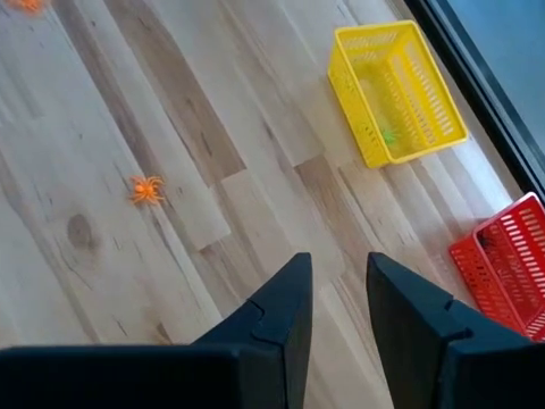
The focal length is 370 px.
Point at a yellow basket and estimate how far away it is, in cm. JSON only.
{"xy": [395, 98], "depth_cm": 45.2}
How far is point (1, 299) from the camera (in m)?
0.270
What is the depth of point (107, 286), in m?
0.296
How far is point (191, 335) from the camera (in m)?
0.308
